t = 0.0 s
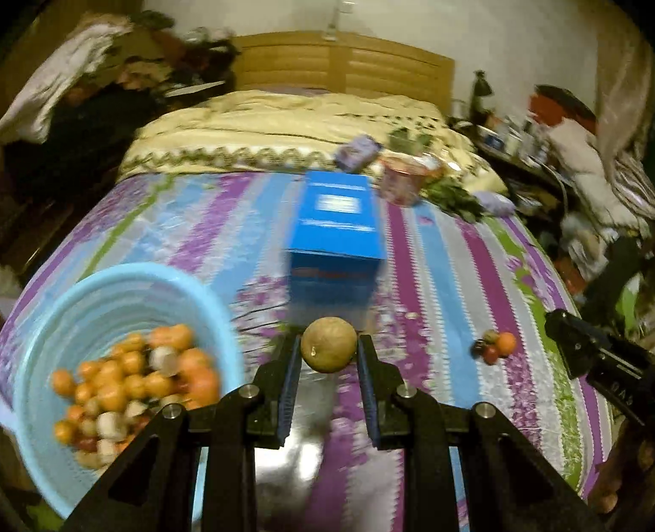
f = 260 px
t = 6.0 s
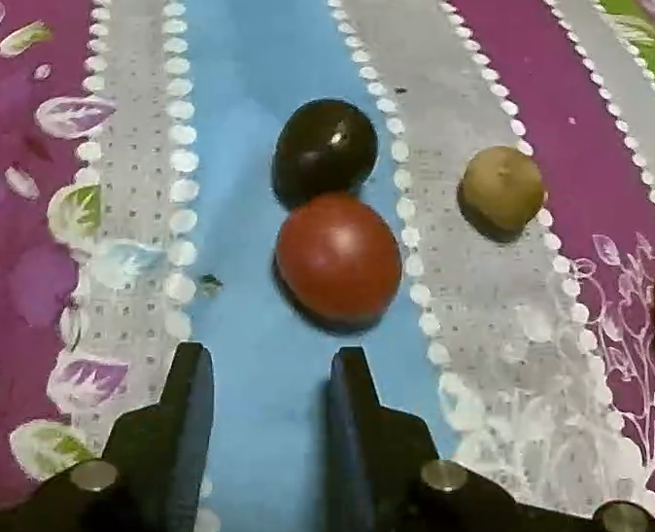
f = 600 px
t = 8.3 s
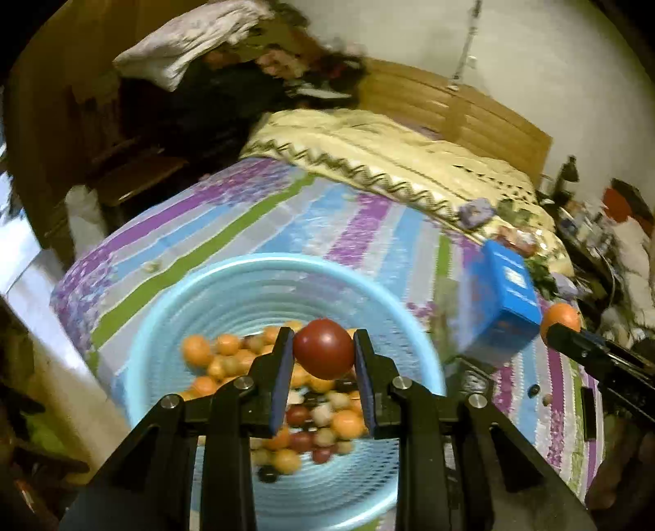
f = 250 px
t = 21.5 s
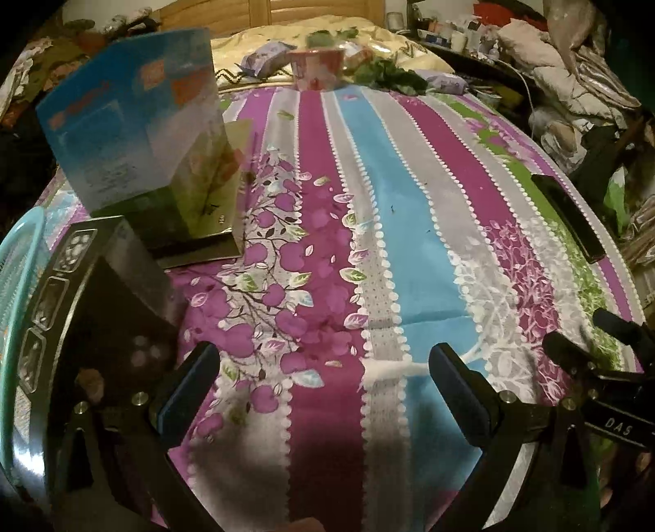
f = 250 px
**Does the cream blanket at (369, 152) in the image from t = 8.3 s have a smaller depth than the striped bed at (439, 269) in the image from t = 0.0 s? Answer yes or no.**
No.

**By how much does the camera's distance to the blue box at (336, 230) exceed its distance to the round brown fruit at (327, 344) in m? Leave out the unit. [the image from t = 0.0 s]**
0.122

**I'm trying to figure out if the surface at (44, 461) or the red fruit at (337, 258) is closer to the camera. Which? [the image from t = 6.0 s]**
surface at (44, 461)

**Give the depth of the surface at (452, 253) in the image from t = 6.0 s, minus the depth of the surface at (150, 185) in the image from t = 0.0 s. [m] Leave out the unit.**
-0.474

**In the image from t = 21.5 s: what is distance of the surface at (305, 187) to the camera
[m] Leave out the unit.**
0.248

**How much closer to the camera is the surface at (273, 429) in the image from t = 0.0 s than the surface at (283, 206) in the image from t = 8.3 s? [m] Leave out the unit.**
0.560

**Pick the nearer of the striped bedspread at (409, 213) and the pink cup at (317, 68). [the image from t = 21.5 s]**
striped bedspread

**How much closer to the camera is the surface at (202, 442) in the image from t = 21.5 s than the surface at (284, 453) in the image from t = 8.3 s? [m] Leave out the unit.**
0.110

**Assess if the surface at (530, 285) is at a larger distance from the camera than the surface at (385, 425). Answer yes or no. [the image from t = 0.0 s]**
Yes.

